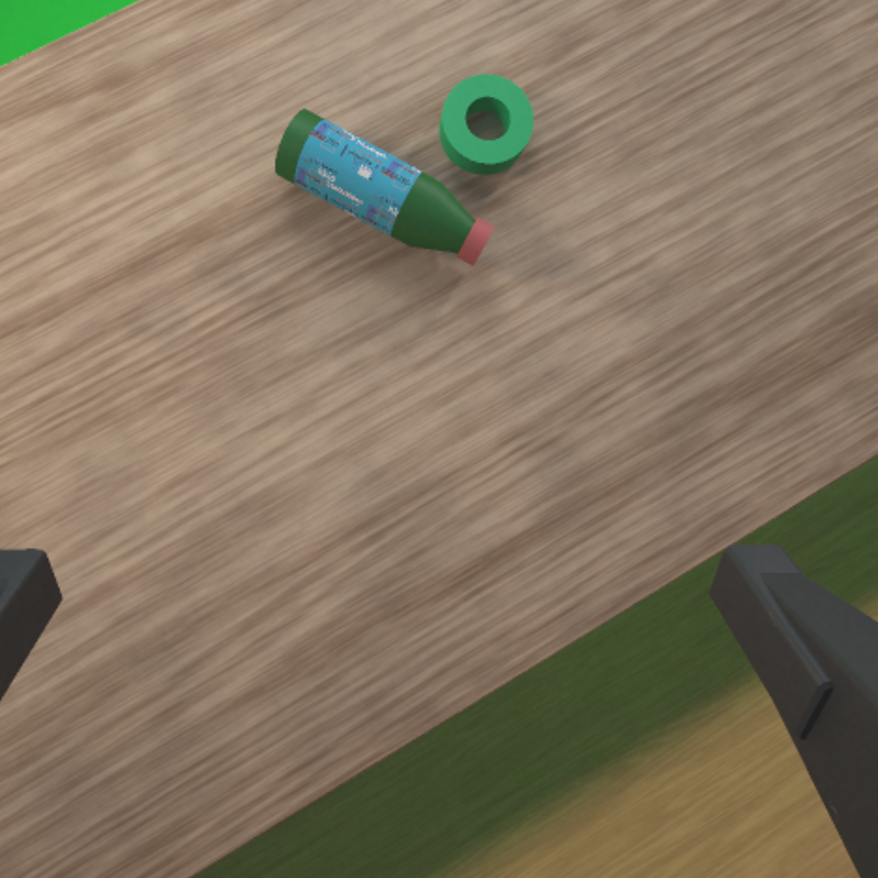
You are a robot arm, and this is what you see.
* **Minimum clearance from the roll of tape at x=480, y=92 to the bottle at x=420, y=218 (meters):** 0.029
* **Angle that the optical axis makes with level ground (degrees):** 83
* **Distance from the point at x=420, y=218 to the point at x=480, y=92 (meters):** 0.112
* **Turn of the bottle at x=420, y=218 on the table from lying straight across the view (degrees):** 28
